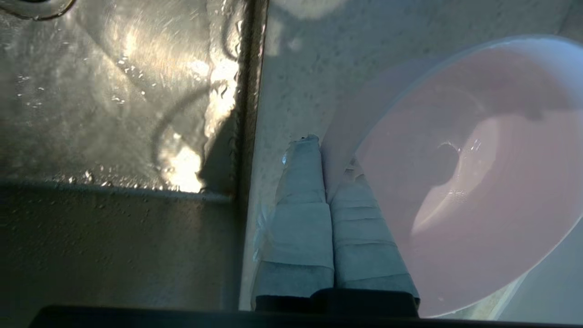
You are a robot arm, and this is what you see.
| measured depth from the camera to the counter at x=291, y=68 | 16.6 cm. |
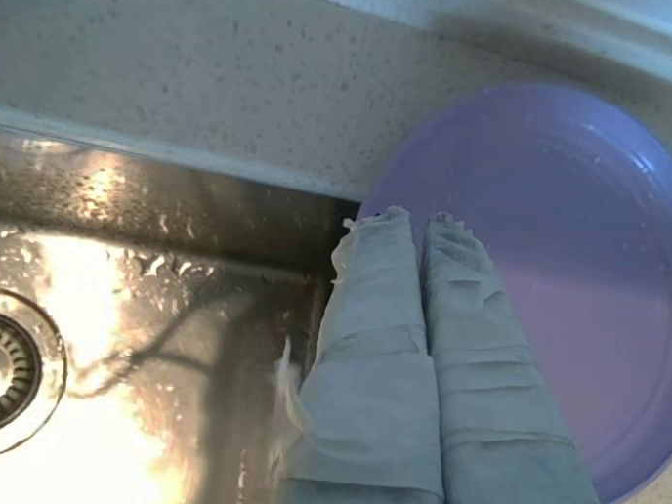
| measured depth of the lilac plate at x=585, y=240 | 30.6 cm. |
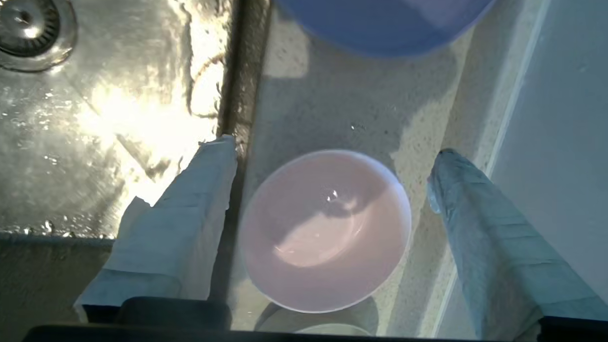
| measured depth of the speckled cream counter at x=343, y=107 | 24.5 cm. |
